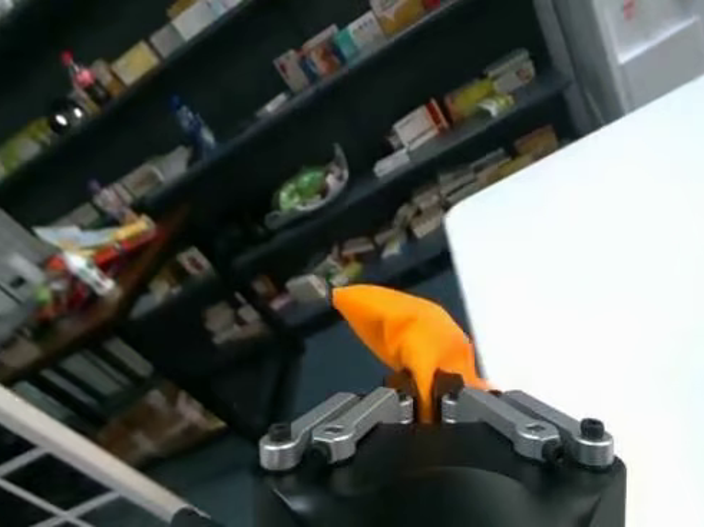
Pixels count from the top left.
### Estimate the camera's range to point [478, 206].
22 in or so.

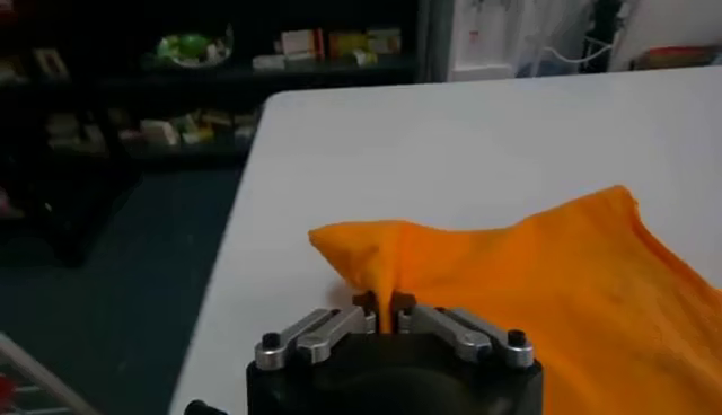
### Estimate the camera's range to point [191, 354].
10 in or so.

